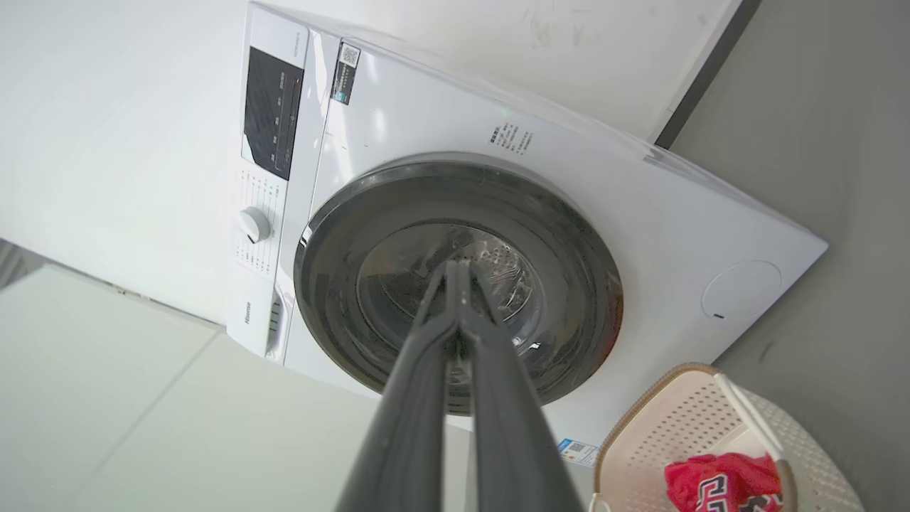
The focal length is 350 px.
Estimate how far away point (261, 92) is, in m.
0.441
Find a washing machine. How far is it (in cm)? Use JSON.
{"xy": [412, 166], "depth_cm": 40.6}
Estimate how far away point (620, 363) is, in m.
0.600
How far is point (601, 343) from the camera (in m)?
0.514
